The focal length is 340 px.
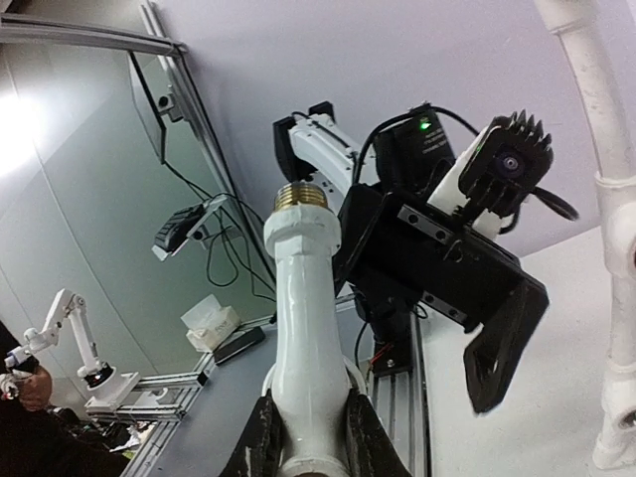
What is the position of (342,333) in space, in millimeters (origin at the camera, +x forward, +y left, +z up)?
(731, -69, -207)

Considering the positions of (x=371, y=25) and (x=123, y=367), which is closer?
(x=371, y=25)

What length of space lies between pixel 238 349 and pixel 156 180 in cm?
76.7

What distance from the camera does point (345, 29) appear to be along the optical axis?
0.606 metres

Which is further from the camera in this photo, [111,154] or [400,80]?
[111,154]

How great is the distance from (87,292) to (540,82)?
2078mm

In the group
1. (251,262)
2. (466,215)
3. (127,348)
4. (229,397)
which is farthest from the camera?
(127,348)

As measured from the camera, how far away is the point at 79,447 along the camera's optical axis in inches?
25.58

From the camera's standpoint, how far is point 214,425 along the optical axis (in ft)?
1.949

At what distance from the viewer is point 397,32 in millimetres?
587

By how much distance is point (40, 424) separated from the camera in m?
0.580

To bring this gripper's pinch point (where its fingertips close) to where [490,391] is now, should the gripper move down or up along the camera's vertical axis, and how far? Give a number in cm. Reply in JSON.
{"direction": "down", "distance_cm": 3.0}

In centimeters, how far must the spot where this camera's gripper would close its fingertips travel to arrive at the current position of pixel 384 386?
48.3

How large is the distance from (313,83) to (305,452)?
2.295 ft

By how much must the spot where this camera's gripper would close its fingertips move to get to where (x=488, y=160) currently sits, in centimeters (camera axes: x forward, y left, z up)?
(5.0, -8.1, 8.8)

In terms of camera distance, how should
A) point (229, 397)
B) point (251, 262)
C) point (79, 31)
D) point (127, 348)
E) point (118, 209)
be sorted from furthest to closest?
point (127, 348) → point (118, 209) → point (251, 262) → point (229, 397) → point (79, 31)

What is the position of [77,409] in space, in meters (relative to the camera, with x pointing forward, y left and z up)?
(2.309, 2.096, -1.530)

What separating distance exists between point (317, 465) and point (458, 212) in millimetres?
167

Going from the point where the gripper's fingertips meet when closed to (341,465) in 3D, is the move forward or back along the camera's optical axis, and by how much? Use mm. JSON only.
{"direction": "back", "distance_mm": 22}

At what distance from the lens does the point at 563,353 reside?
0.390 m

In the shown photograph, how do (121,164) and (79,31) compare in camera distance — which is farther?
(121,164)

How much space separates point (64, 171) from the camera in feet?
4.397

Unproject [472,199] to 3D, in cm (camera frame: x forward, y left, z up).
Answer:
(16.4, -8.4, 2.1)

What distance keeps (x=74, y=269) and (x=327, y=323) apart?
1.953 meters

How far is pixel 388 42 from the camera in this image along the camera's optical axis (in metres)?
0.599

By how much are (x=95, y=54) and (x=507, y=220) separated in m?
1.561

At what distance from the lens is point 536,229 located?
25.77 inches
